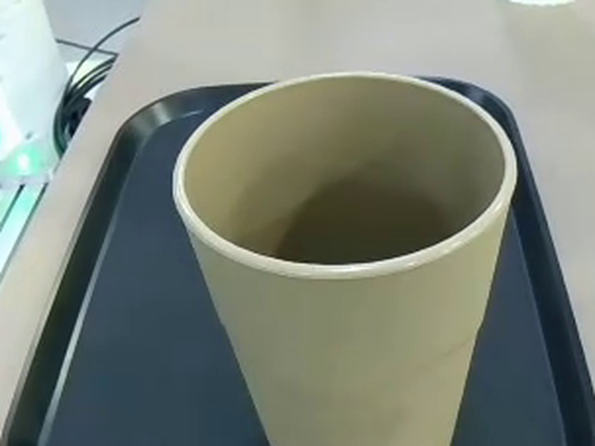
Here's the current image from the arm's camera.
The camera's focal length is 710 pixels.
### From the camera's viewpoint, is the spot at pixel (313, 429) closer in than the spot at pixel (495, 79)?
A) Yes B) No
A

### Camera distance of the spot at pixel (44, 42)?
A) 73cm B) 109cm
A

### Give the depth of the spot at pixel (558, 164) relative to the camera.
A) 22cm B) 43cm C) 12cm D) 82cm
B

### What's the distance between the spot at pixel (313, 429) and the spot at pixel (495, 79)?
A) 10cm B) 38cm C) 19cm D) 74cm
B

### Tell me: the spot at pixel (189, 303) or the spot at pixel (415, 331), which is nearer the camera?
A) the spot at pixel (189, 303) B) the spot at pixel (415, 331)
B

### Let me check the distance from the spot at pixel (415, 331) to the spot at pixel (558, 164).
A) 63cm B) 15cm C) 30cm
C

